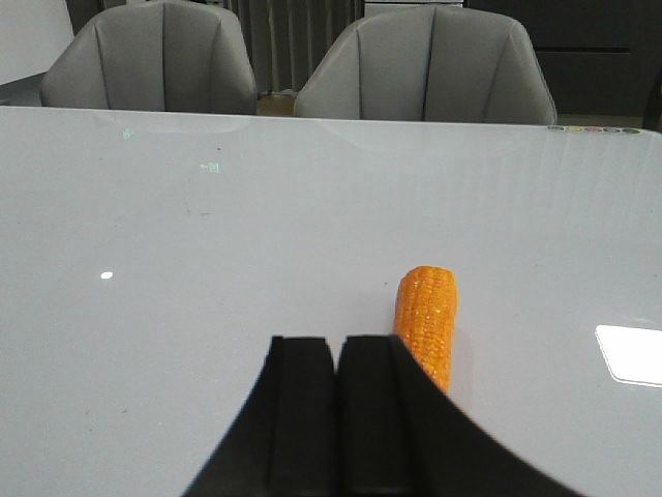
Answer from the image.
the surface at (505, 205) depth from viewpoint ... 0.579 m.
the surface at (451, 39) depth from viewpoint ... 0.974 m.
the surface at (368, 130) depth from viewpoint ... 0.831 m.
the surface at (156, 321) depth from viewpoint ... 0.401 m.
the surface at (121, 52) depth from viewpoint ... 1.168 m.
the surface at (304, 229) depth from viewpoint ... 0.534 m.
